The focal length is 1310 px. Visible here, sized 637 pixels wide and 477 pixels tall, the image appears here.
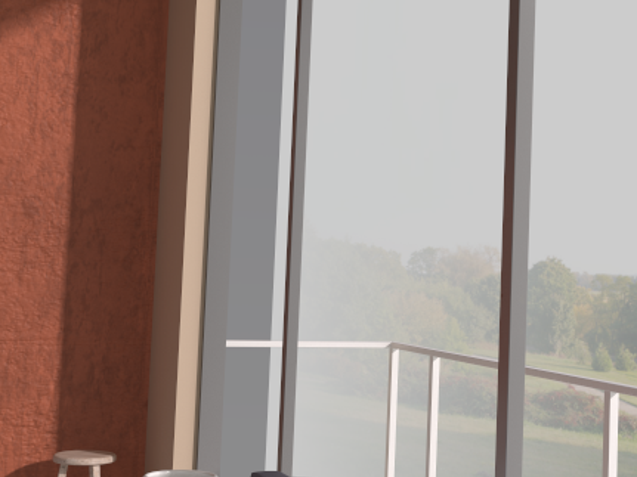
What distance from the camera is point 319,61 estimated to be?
919 inches

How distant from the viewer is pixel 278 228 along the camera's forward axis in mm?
23551

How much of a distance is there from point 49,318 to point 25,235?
0.35 metres

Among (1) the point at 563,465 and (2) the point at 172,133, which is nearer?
(2) the point at 172,133

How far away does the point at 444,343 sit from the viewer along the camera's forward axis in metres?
22.3

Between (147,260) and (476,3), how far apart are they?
57.2 ft

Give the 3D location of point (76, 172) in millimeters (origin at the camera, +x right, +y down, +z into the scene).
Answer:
(-1005, -282, 5611)

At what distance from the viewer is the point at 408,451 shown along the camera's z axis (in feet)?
73.8

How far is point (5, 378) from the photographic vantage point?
5.53m

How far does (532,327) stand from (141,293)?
16.7 metres

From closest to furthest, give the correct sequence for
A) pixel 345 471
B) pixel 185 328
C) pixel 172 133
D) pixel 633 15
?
pixel 185 328 < pixel 172 133 < pixel 633 15 < pixel 345 471

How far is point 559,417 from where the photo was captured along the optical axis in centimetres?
2153

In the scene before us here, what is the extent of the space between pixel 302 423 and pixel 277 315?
1929mm

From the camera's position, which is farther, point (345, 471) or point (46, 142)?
point (345, 471)

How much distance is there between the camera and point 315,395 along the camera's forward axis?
76.1 ft

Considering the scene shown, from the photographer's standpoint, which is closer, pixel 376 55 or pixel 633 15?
pixel 633 15

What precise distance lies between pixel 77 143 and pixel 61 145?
0.22 feet

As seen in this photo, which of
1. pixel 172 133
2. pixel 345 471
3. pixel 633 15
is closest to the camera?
pixel 172 133

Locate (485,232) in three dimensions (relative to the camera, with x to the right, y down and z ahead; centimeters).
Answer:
(283, -10, 2210)

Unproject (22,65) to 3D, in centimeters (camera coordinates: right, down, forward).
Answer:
(-121, -72, 555)

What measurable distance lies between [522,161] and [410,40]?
20.4 metres

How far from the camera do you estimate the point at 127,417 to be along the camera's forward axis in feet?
18.6

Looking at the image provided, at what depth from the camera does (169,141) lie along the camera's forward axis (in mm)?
5560
